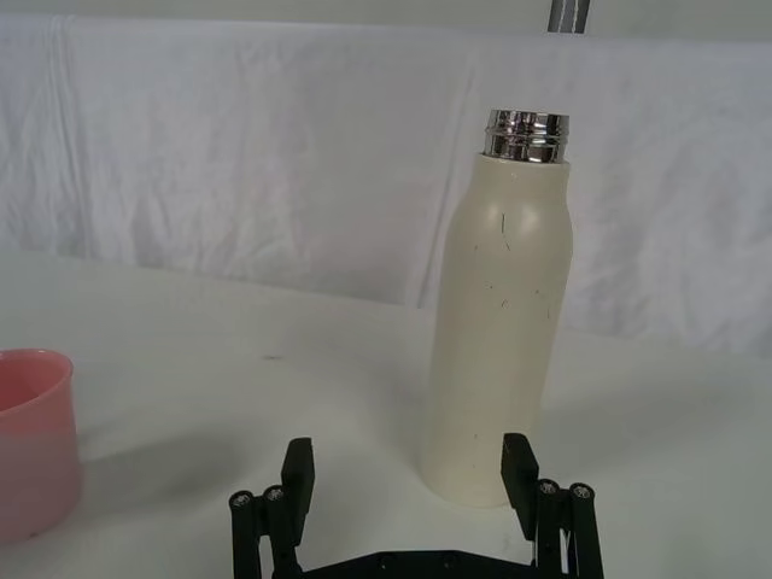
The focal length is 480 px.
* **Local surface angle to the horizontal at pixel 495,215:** 71 degrees
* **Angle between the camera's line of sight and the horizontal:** 20 degrees
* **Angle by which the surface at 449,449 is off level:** 85 degrees
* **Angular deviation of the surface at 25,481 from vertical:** 7 degrees
